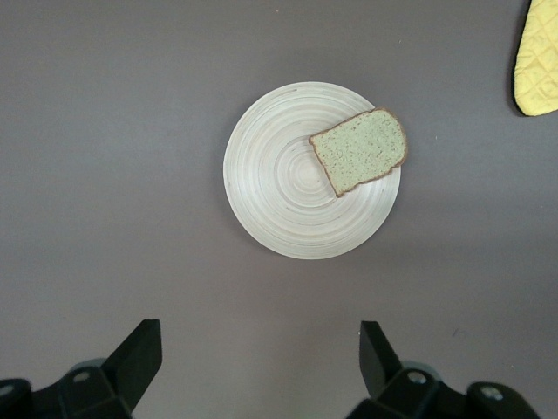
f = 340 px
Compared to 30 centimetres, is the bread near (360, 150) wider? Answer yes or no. No
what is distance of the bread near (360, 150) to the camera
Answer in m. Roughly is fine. 0.57
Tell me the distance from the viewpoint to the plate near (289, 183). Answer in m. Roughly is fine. 0.61
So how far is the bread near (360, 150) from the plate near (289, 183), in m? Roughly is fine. 0.14
